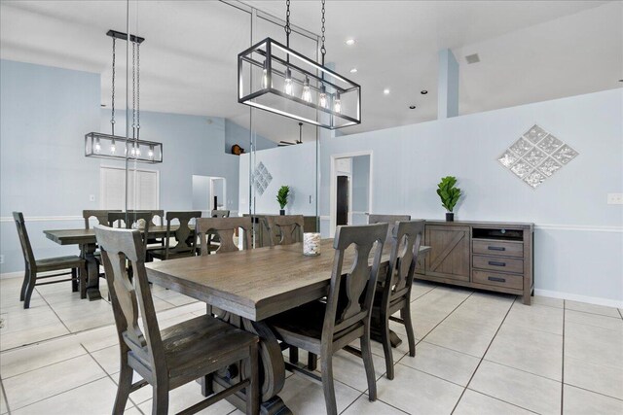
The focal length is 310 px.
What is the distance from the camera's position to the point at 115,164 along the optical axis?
263cm

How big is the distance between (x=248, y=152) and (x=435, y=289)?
118 inches

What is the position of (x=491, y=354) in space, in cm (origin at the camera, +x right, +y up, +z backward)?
(136, -111, -231)

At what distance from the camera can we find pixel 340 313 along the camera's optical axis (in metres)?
1.87

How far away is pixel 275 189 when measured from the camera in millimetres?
4801

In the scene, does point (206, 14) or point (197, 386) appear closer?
point (197, 386)

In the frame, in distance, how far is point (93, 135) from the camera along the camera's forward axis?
2514mm

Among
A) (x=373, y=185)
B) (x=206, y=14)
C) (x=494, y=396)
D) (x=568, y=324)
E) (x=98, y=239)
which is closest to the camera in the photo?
(x=98, y=239)

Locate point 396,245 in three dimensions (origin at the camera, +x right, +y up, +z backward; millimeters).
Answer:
(539, -240, -1937)

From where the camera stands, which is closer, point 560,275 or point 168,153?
point 168,153

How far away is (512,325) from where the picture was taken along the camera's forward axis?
286cm

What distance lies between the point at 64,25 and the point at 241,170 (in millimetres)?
2014

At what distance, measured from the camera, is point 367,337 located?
5.95 ft

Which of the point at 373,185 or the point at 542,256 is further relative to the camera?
the point at 373,185

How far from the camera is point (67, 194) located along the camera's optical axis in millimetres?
2441

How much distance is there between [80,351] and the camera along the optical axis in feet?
7.72

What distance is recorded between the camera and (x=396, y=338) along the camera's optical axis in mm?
2475

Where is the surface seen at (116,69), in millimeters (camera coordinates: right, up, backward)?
(-1746, 1236, -2736)

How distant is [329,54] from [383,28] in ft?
3.31

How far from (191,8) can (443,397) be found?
4175mm

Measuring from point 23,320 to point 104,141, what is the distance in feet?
5.35

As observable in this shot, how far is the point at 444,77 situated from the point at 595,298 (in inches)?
138

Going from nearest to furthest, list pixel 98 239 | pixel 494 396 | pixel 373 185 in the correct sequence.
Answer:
pixel 98 239, pixel 494 396, pixel 373 185
